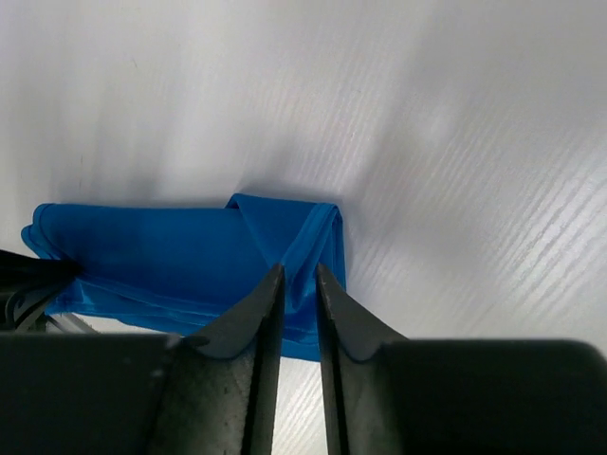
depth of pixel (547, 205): 16 cm
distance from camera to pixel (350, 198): 19 cm
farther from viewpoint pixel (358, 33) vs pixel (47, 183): pixel (47, 183)
